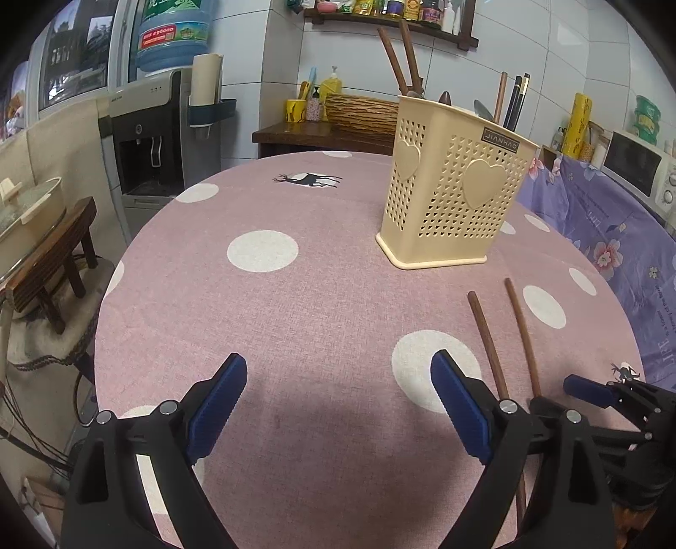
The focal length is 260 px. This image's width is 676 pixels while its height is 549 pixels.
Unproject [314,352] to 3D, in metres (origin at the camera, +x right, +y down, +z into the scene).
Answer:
(-0.016, 0.045, 0.166)

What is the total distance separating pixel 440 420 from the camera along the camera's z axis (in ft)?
0.447

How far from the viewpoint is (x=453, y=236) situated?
234mm

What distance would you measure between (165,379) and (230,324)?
0.062 metres

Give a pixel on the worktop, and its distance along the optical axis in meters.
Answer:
(296, 317), 0.186 meters

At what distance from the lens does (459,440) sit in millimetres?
125

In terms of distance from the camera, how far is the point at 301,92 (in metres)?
0.926

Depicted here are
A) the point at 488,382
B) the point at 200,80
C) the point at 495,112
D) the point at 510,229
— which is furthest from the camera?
the point at 200,80

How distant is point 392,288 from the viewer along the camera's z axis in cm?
22.2

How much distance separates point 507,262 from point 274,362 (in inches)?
11.85

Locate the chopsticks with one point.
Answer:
(486, 334)

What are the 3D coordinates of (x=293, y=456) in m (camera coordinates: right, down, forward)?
(-0.024, 0.092, 0.114)

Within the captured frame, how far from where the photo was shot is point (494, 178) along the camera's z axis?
0.191 meters

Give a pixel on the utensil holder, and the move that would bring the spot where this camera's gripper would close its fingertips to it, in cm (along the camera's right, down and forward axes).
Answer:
[456, 190], offset (10.0, -11.4, 6.4)

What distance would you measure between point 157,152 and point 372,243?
30.19 inches

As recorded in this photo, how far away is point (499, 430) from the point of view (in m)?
0.062

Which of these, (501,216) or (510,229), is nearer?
(501,216)

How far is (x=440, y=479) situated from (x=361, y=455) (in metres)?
0.049

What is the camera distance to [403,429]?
131 millimetres

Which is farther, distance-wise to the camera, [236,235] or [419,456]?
[236,235]
